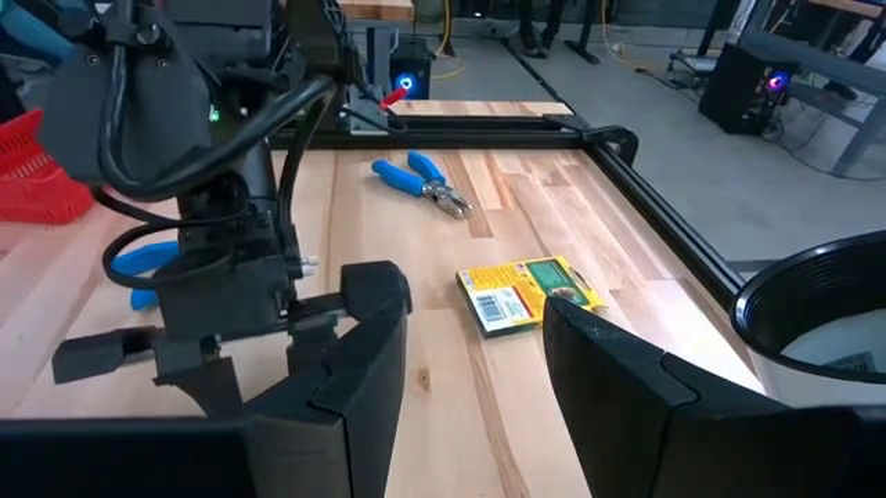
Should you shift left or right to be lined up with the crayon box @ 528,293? right
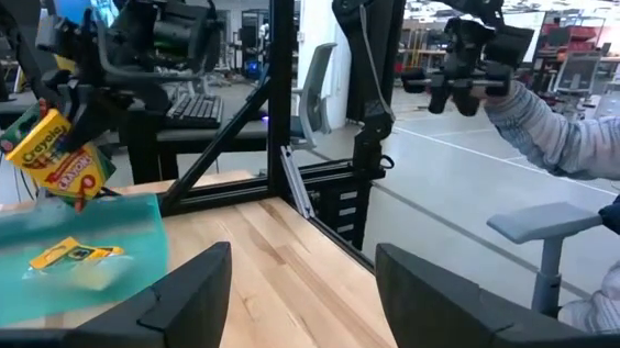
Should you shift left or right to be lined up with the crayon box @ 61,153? left
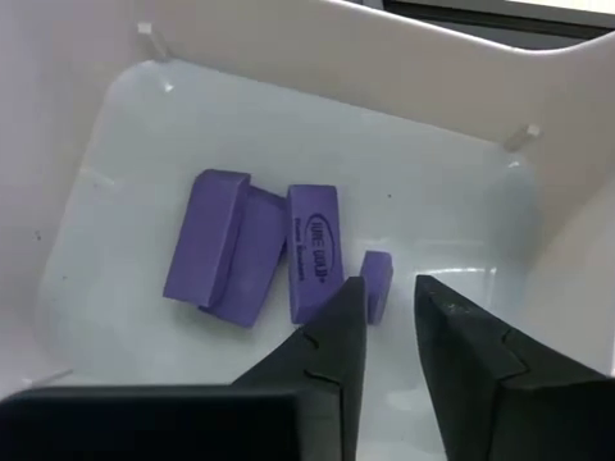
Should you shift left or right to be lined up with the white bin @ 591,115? right
